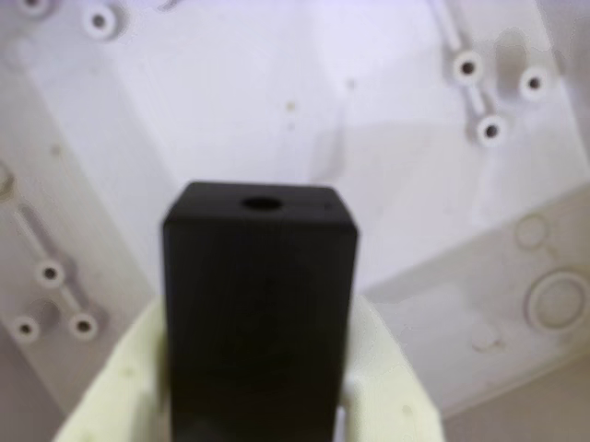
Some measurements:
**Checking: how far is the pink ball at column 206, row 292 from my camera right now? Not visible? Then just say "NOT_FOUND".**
NOT_FOUND

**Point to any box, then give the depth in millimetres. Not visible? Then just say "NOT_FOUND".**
column 277, row 84, 164mm

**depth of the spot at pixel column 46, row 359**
172mm

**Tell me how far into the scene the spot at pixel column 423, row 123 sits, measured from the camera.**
168mm

